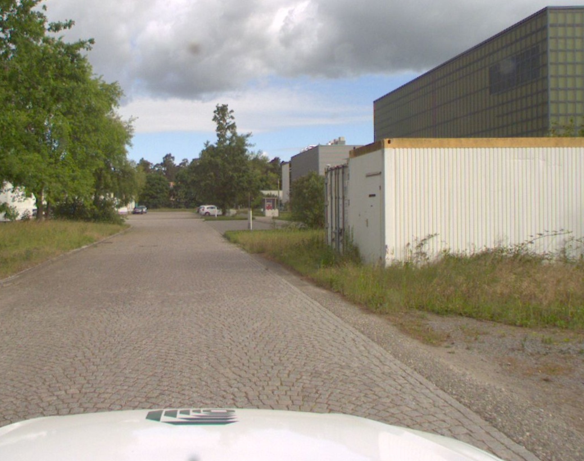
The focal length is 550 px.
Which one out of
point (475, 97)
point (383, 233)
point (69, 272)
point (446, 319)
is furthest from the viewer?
point (475, 97)

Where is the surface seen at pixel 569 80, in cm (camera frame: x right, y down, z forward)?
(1228, -687, 2782)

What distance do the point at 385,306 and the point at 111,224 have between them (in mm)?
30758

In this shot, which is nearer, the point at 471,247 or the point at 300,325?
the point at 300,325

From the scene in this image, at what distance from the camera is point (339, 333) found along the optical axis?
22.7 feet

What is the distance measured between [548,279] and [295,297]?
378cm

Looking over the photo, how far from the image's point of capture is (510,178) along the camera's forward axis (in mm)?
12011

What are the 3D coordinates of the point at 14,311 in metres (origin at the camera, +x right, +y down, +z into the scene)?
(-4.32, 1.27, 7.87)

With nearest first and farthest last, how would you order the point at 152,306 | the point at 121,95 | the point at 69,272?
the point at 152,306, the point at 69,272, the point at 121,95

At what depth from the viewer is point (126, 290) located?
33.0 ft

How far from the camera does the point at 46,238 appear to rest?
1938 centimetres

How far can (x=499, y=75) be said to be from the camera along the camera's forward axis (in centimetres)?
3158

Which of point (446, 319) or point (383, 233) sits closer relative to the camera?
point (446, 319)

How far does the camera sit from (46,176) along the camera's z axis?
24909mm

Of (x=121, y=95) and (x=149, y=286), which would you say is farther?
(x=121, y=95)

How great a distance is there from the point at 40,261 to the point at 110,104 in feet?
61.8

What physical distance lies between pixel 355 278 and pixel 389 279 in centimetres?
66

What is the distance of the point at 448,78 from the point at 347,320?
3249 centimetres

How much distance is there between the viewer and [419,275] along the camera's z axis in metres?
9.80

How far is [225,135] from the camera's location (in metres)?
66.6

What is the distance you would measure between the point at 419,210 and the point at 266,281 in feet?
10.8

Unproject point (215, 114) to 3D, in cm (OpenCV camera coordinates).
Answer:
(-971, -1408, 6574)

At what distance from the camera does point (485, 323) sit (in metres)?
7.65
